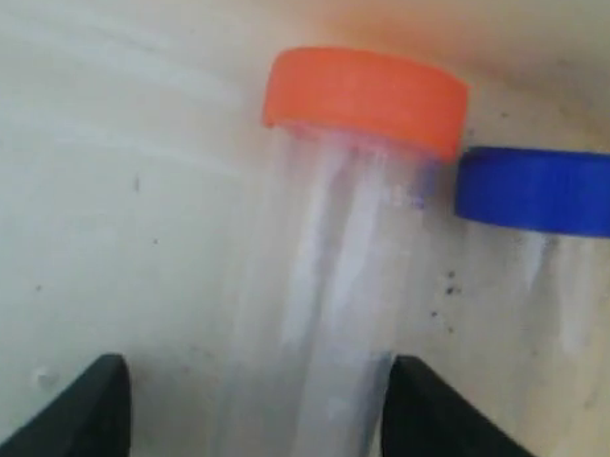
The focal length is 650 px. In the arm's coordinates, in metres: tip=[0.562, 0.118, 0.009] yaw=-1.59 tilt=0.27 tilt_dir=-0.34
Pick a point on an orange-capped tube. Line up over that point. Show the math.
Orange-capped tube: at (332, 324)
Where the gripper would land: (260, 401)
Gap right in the picture ~ 0.012 m
Gap up in the picture ~ 0.016 m
Picture right, in the arm's axes = (cos(yaw), sin(yaw)) = (cos(-1.59), sin(-1.59)) = (-0.019, -1.000)
Picture up, in the arm's axes = (-sin(yaw), cos(yaw)) = (1.000, -0.019)
Move = gap right * picture right + gap up * picture up = 0.012 * (-0.019, -1.000) + 0.016 * (1.000, -0.019) = (0.016, -0.012) m
Target = tip + move = (0.562, 0.118) + (0.016, -0.012) = (0.578, 0.106) m
Length of the move = sqrt(0.016**2 + (-0.012)**2) = 0.02000 m
Lined up before moving (within 0.02 m)? 0.02000 >= 0.02, so no
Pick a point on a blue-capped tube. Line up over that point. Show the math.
Blue-capped tube: at (563, 299)
Where the gripper would land: (260, 401)
Gap right in the picture ~ 0.056 m
Gap up in the picture ~ 0.020 m
Picture right, in the arm's axes = (cos(yaw), sin(yaw)) = (cos(-1.59), sin(-1.59)) = (-0.019, -1.000)
Picture up, in the arm's axes = (-sin(yaw), cos(yaw)) = (1.000, -0.019)
Move = gap right * picture right + gap up * picture up = 0.056 * (-0.019, -1.000) + 0.020 * (1.000, -0.019) = (0.019, -0.056) m
Target = tip + move = (0.562, 0.118) + (0.019, -0.056) = (0.581, 0.062) m
Length of the move = sqrt(0.019**2 + (-0.056)**2) = 0.059 m
Lined up before moving (within 0.02 m)? 0.059 >= 0.02, so no
